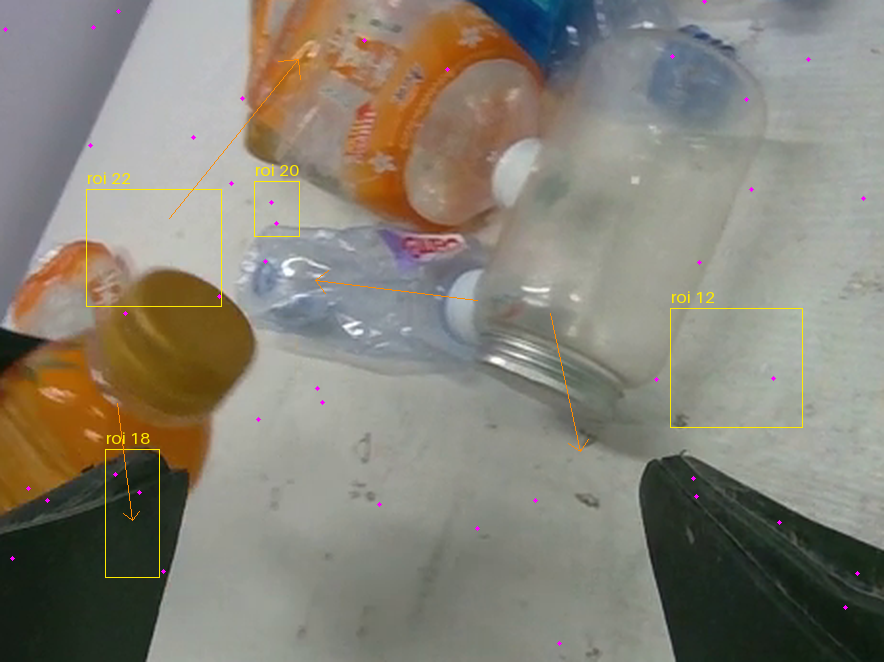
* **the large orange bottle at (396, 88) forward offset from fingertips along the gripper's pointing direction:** 0.233 m.
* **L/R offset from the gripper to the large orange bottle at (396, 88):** Left by 0.009 m.
